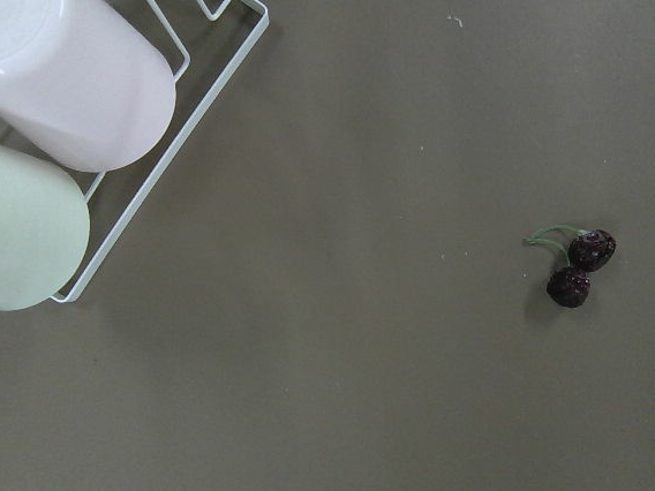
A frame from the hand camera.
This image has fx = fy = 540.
Question: Figure out whether the point at x=181, y=458 or the point at x=20, y=272 is nearer the camera.
Answer: The point at x=20, y=272

Question: Range to the point at x=281, y=155?
Answer: 353 mm

Question: Depth-wise, the point at x=83, y=202 or the point at x=284, y=437: which comes first?
Answer: The point at x=83, y=202

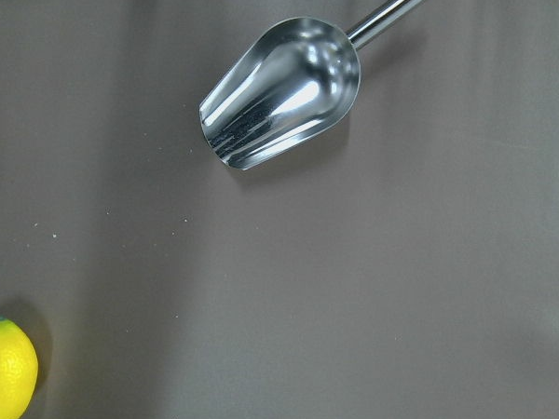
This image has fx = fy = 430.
Question: Range to the point at x=280, y=63?
Answer: 370 mm

